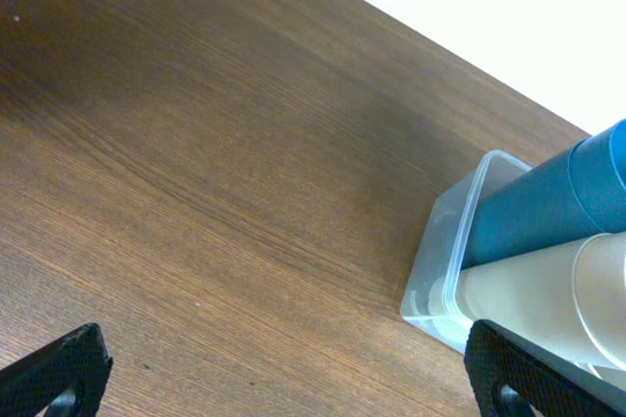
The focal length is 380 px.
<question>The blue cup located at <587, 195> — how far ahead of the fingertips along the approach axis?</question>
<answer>0.174 meters.</answer>
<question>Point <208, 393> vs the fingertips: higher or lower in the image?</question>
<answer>Lower.</answer>
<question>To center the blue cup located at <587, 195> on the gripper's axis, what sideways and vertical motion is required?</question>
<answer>Right 0.214 meters and down 0.037 meters.</answer>
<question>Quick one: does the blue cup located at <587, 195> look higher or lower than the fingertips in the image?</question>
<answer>Higher.</answer>
